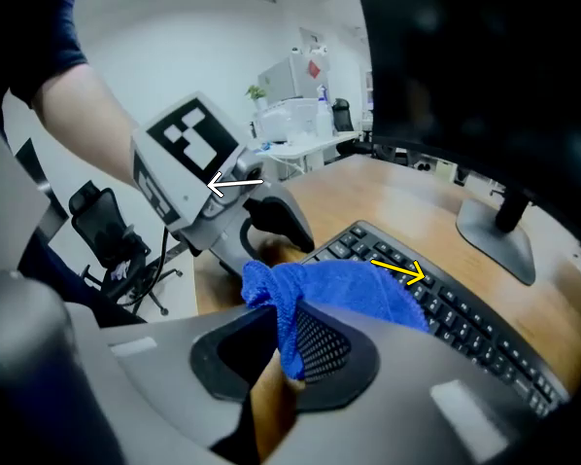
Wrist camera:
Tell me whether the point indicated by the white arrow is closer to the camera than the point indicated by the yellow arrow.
yes
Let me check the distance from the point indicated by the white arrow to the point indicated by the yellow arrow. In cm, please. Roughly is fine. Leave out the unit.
21
